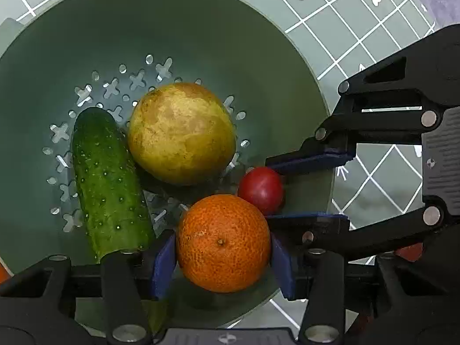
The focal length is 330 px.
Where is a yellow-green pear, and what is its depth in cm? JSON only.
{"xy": [181, 132], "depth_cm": 17.6}
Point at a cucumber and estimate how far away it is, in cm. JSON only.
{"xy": [108, 178], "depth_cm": 16.3}
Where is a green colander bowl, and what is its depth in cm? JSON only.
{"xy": [58, 52], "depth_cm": 17.0}
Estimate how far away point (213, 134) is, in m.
0.184
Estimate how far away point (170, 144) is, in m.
0.177
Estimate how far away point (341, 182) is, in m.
0.270
